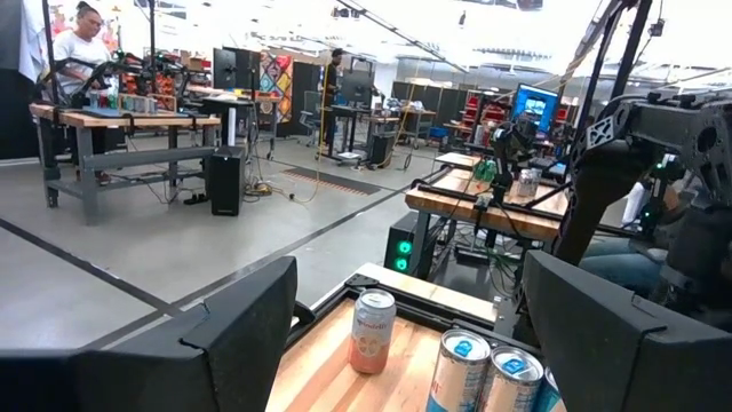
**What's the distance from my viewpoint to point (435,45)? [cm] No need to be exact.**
Around 565 cm.

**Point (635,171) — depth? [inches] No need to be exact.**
Around 19 in.

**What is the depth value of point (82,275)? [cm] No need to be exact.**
Around 228 cm.

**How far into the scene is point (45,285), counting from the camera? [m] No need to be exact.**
Around 2.13 m.

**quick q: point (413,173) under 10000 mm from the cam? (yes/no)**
Yes.

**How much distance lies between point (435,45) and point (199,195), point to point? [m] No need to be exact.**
Around 4.07 m.

